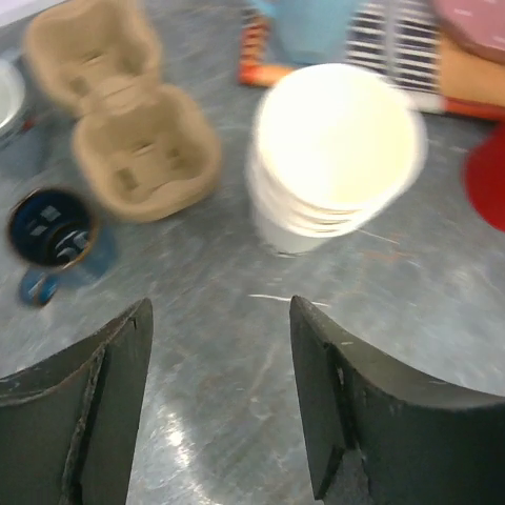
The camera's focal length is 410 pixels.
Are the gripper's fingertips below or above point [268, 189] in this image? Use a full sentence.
The gripper's fingertips appear below point [268, 189] in the image.
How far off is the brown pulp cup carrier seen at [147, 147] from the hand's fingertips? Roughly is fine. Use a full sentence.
The brown pulp cup carrier seen at [147, 147] is located 0.26 metres from the end effector's fingertips.
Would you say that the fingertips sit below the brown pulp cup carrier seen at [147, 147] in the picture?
Yes.
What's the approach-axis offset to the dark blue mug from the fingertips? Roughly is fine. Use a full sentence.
Depth-wise, along the approach, the dark blue mug lies in front of the fingers by 0.14 metres.
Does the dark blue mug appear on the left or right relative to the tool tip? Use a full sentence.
The dark blue mug lies to the gripper's left.
